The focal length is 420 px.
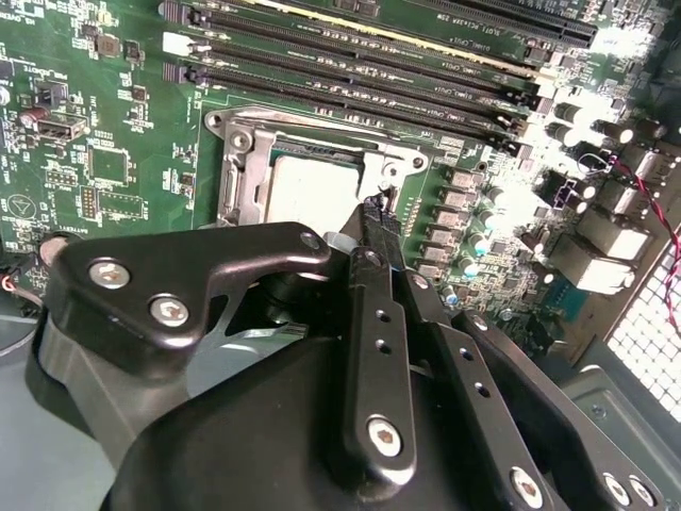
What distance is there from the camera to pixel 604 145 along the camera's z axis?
0.20 meters

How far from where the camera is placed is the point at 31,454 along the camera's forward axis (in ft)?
0.53

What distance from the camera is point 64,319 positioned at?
0.07m

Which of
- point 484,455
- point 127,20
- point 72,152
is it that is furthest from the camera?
point 72,152

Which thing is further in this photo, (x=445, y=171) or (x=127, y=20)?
(x=445, y=171)

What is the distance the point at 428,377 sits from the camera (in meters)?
0.09

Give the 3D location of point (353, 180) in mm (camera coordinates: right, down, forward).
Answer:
(7, -34, 194)

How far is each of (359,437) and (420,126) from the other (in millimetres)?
157

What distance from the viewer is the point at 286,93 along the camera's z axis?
0.18m

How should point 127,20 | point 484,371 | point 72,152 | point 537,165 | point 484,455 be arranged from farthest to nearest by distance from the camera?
point 537,165, point 72,152, point 127,20, point 484,371, point 484,455

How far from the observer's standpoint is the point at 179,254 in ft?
0.28

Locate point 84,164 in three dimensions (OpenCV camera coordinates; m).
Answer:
(-0.115, -0.040, 0.189)

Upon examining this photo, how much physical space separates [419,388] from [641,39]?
190mm

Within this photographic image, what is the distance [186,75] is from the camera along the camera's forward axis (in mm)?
161

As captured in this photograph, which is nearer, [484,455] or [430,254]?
[484,455]

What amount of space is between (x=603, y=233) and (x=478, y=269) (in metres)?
0.06

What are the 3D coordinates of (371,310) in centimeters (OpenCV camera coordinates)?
(0.7, 1.3, 9.4)

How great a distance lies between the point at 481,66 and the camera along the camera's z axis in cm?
17.9

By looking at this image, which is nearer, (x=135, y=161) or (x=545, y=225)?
(x=135, y=161)

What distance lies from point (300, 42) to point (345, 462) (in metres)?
0.16

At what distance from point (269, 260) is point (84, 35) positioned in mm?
138

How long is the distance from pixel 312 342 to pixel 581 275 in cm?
17.2

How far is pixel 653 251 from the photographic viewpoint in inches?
7.77
